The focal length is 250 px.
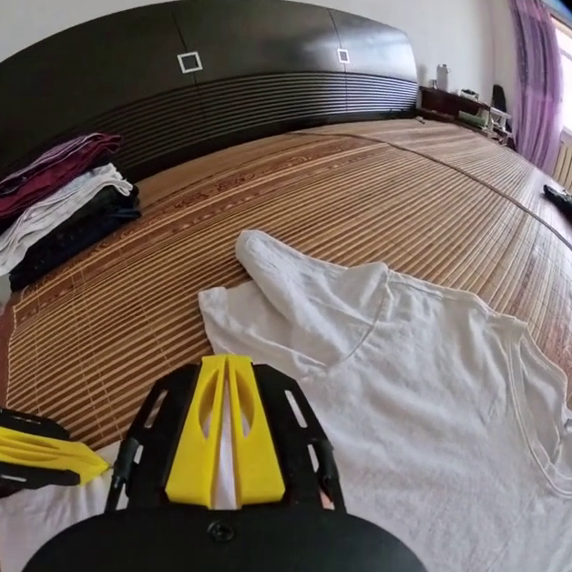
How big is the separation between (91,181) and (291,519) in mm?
800

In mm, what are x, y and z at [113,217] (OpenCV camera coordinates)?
(-470, -214, 605)

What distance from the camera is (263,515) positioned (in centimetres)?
4.0

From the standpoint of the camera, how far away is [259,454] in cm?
6.3

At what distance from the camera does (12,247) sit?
1.302 feet

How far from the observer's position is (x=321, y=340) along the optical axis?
0.31m

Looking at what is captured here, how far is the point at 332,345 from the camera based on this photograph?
0.31m

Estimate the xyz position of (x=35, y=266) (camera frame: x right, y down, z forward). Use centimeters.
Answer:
(-65.7, -8.6, 47.4)

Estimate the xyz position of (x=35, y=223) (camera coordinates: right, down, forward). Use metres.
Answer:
(-0.611, -0.193, 0.436)

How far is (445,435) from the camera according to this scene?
8.62 inches

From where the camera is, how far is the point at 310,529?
0.126 ft

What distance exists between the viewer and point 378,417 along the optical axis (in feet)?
0.80

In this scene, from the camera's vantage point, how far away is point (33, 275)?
472 mm
